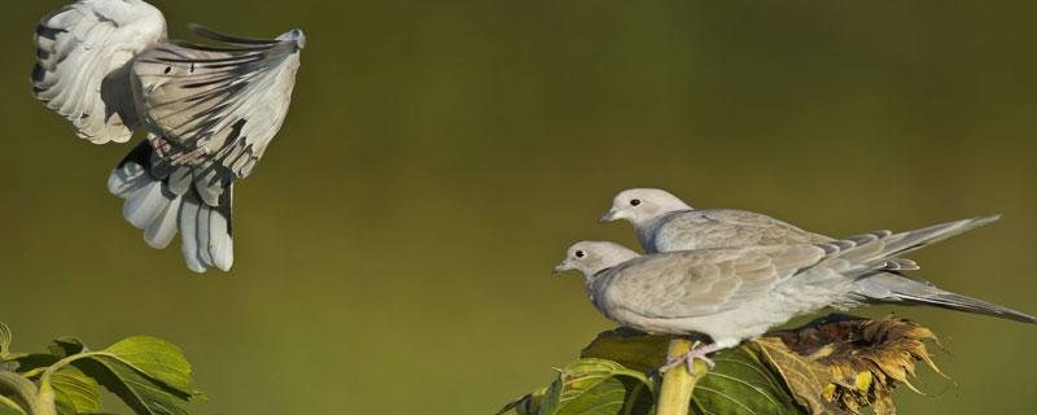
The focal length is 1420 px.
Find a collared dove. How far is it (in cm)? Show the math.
Position in the image: (762, 231)
Endpoints: (615, 204), (996, 313)
Size in the image = √((996 - 615)² + (313 - 204)²) = 396 px
Actual size ≈ 27.5 cm
Distance = focal length × actual size / size in the image = 1420 × 27.5 / 396 = 98.6 cm
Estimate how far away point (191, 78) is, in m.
1.03
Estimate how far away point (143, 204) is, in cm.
119.8
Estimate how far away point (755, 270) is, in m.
0.85
